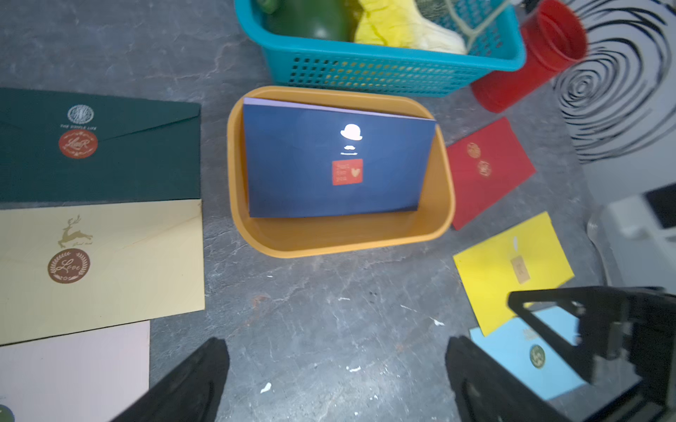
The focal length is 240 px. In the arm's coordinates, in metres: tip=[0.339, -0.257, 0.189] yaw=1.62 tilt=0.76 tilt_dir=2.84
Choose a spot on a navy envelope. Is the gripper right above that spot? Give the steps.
Navy envelope: pixel (296, 141)
Going straight down, the gripper lands at: (286, 298)
Error right in the picture ≈ -0.001 m
Error up in the picture ≈ 0.150 m
Picture right, in the arm's axes = (cos(yaw), sin(yaw)) = (cos(1.62), sin(1.62)) = (-0.049, 0.999)
Picture up, in the arm's axes = (-sin(yaw), cos(yaw)) = (-0.999, -0.049)
Move = error right · picture right + error up · picture up = -0.001 · (-0.049, 0.999) + 0.150 · (-0.999, -0.049) = (-0.150, -0.008) m
Target = tip + move = (0.339, -0.257) + (-0.150, -0.008) = (0.189, -0.265) m
Length of the move = √((-0.150)² + (-0.008)²) = 0.150 m
Lined up (within 0.02 m)? 0.150 ≥ 0.02, so no
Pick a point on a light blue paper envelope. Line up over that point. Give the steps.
Light blue paper envelope: pixel (515, 341)
Going straight down, the gripper lands at: (286, 298)
Error right in the picture ≈ 0.330 m
Error up in the picture ≈ -0.069 m
Picture right, in the arm's axes = (cos(yaw), sin(yaw)) = (cos(1.62), sin(1.62)) = (-0.049, 0.999)
Picture up, in the arm's axes = (-sin(yaw), cos(yaw)) = (-0.999, -0.049)
Move = error right · picture right + error up · picture up = 0.330 · (-0.049, 0.999) + (-0.069) · (-0.999, -0.049) = (0.053, 0.333) m
Target = tip + move = (0.339, -0.257) + (0.053, 0.333) = (0.392, 0.076) m
Length of the move = √(0.053² + 0.333²) = 0.337 m
Lined up before the move (within 0.02 m)? 0.337 ≥ 0.02, so no
